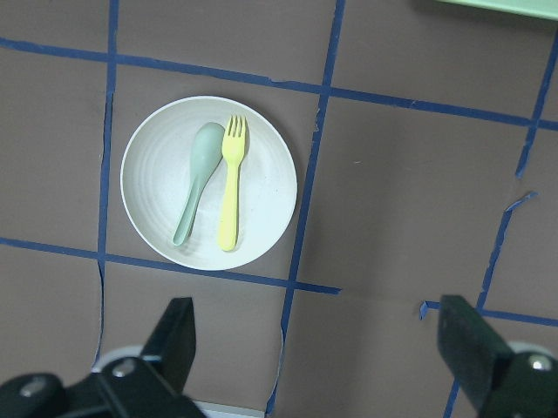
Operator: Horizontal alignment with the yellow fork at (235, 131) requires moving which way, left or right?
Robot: Left!
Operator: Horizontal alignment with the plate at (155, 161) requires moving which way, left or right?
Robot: Left!
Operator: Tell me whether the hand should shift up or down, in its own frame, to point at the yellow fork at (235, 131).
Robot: You'd move up.
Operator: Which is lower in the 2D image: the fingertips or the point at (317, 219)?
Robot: The fingertips are lower in the 2D image.
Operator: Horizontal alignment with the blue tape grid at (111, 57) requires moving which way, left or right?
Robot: Left!
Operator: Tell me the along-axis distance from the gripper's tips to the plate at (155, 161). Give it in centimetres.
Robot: That'd be 32.1 cm.
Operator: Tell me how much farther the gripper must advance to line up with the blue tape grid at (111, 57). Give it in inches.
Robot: 12.7 in from the fingertips.
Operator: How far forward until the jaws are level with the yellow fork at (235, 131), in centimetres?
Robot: Estimated 31.2 cm.
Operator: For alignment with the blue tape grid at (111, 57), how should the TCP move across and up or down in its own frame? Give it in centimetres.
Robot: Shift 21.2 cm left and 14.1 cm up.
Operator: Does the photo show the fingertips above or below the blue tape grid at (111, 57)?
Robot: The fingertips appear below the blue tape grid at (111, 57) in the photo.
